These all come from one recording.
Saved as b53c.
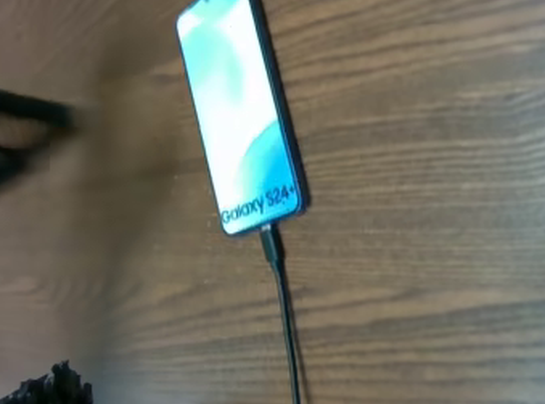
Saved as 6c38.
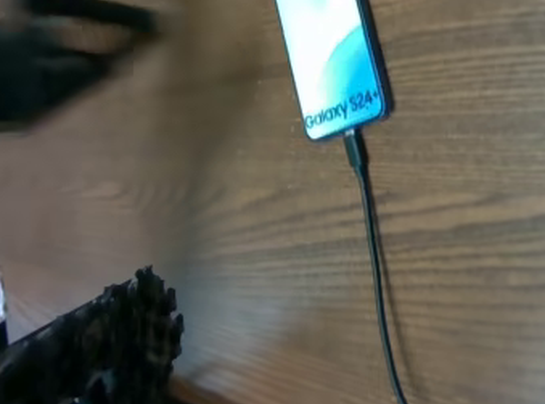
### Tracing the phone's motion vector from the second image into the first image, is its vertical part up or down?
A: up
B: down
B

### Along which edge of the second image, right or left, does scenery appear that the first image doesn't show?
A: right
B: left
B

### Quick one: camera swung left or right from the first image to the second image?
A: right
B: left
B

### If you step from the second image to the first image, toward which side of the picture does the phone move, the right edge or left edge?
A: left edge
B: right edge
A

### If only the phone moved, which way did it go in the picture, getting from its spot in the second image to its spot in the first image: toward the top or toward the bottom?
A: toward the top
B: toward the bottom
B

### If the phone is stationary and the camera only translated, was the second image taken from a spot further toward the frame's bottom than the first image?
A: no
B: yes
B

